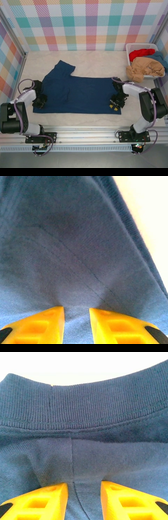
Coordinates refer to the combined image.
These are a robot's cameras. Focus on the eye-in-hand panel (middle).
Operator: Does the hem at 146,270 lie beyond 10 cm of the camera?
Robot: Nope.
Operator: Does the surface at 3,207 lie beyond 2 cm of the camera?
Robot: Yep.
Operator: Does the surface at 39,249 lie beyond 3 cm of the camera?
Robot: Yep.
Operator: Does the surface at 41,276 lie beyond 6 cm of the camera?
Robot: Yep.
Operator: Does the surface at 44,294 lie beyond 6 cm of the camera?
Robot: Yep.
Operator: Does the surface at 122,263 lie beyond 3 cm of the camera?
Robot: Yep.
